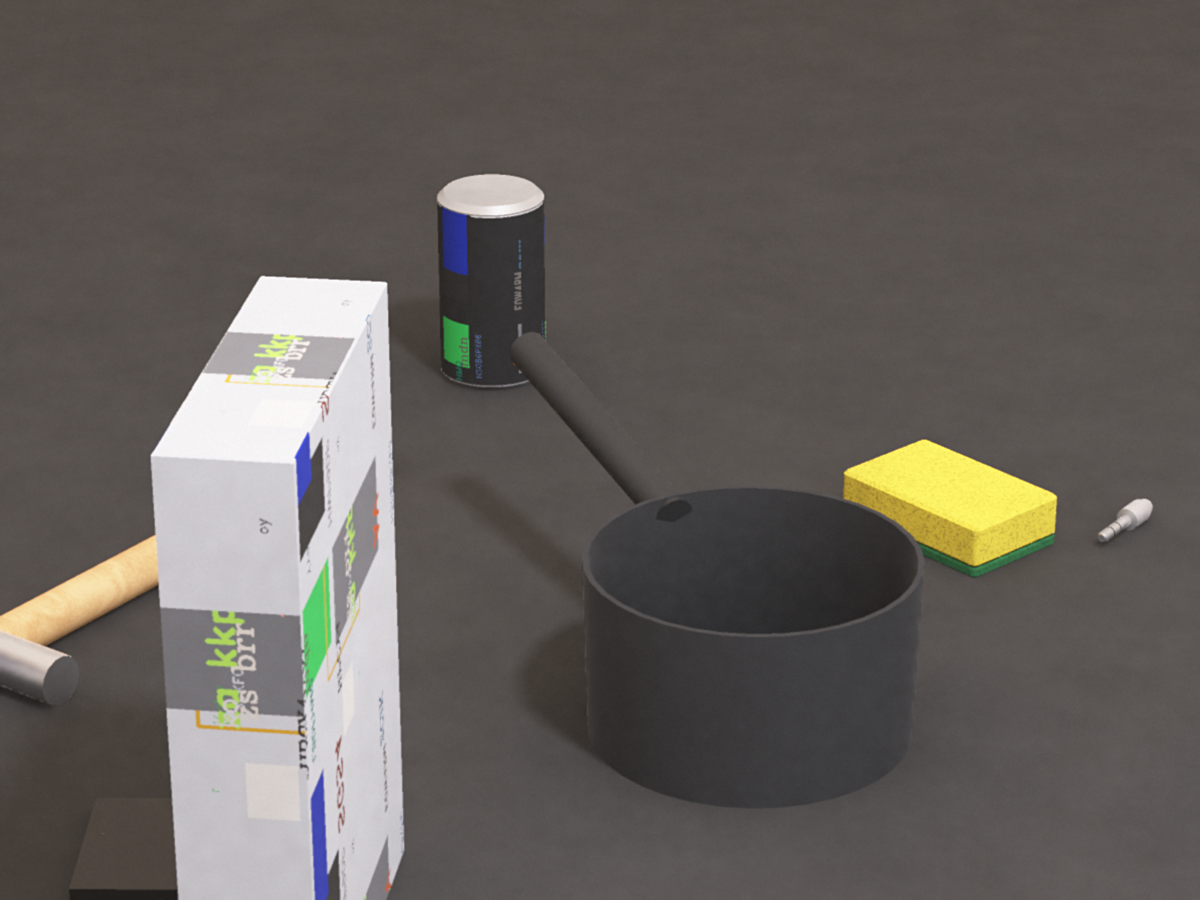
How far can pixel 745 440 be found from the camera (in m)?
2.030

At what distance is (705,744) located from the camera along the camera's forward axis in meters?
1.622

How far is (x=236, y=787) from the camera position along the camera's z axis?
53.88 inches

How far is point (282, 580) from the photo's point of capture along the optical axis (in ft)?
4.352

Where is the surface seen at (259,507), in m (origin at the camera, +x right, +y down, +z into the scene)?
(-0.133, 0.022, 1.314)

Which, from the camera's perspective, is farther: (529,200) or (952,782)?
(529,200)

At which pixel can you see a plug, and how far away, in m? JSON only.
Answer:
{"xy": [1127, 519], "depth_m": 1.907}

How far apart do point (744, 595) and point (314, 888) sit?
438 mm

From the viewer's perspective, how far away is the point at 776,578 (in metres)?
1.761

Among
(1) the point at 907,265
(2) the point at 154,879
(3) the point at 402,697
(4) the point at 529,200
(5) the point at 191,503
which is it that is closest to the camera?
(5) the point at 191,503

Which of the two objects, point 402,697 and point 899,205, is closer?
point 402,697

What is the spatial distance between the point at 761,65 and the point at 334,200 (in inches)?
17.60

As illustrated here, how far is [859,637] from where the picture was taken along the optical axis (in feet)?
5.277

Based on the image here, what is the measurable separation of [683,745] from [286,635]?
1.118ft

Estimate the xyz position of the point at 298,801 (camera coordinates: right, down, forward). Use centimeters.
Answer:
(-12.3, 14.3, 136.7)

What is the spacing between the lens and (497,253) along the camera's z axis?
2.058m

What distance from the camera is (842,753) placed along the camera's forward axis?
163.2 centimetres

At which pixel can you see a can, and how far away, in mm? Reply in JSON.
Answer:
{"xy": [489, 277], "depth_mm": 2064}

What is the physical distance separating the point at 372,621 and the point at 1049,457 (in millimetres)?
642
